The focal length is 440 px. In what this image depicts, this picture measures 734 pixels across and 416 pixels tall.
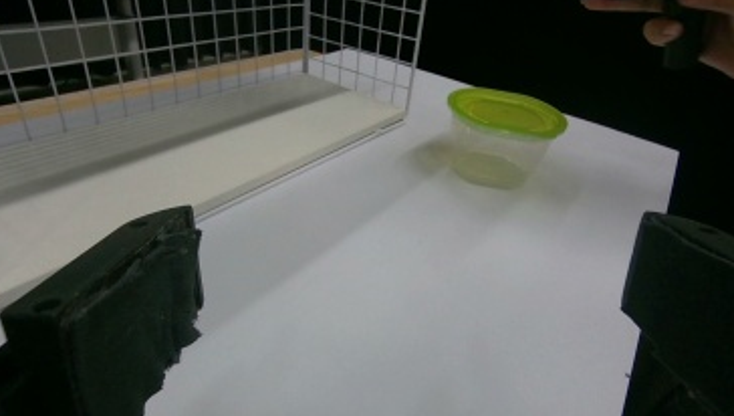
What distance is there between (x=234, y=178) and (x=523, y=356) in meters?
0.229

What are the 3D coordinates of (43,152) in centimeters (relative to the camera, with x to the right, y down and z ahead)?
(-24.2, -4.1, 32.7)

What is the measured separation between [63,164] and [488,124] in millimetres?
319

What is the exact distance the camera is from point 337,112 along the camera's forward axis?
0.460 metres

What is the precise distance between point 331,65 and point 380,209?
336 millimetres

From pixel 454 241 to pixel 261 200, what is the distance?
14.7 centimetres

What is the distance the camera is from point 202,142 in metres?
0.369

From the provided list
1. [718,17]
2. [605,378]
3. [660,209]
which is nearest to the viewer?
[605,378]

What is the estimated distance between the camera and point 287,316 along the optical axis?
0.794 feet

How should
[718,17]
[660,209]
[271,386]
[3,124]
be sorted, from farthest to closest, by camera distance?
[660,209] > [3,124] > [718,17] > [271,386]

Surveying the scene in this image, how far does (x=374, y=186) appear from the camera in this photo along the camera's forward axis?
0.369 m

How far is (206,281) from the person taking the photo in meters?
0.256

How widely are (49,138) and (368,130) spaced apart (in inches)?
10.55

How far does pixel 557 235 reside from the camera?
1.110 ft

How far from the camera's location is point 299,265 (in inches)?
10.93

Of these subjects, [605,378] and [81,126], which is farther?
[81,126]

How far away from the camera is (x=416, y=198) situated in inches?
14.19

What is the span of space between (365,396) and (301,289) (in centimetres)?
7.8

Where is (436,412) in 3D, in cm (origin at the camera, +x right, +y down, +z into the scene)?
(3.2, 9.5, 20.2)

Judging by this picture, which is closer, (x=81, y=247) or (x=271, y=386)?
(x=271, y=386)

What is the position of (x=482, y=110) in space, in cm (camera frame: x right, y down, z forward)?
(10.4, -8.8, 39.3)

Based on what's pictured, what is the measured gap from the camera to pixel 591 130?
54.4 cm

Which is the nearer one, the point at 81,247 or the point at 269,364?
the point at 269,364
